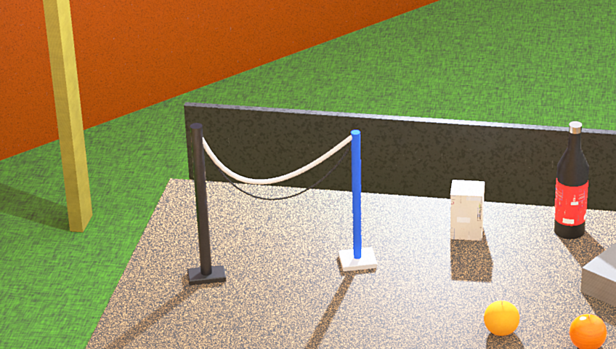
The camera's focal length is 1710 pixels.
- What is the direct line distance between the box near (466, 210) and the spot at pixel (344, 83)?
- 265 cm
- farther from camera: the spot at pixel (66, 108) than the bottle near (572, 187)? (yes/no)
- yes
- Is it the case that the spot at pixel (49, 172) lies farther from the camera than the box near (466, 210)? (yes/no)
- yes
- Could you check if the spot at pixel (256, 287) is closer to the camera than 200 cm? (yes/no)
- no
